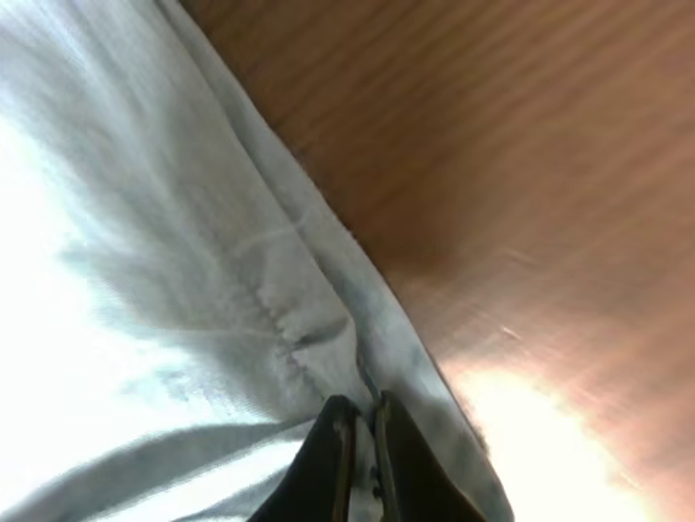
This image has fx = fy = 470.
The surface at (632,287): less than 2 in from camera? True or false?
false
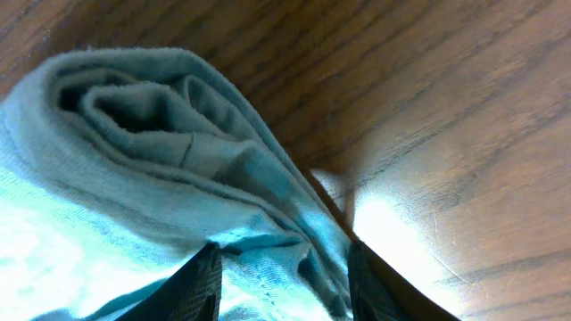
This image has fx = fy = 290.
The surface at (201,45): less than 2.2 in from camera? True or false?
false
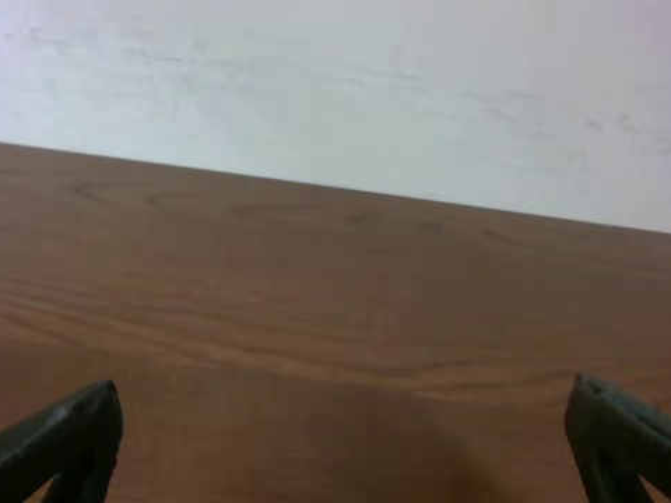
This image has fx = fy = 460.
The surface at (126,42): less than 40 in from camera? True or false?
true
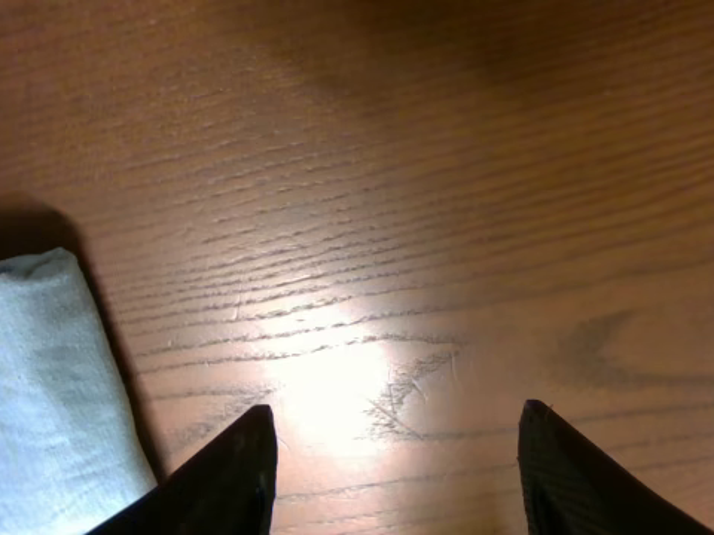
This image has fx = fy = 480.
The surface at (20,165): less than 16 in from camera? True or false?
true
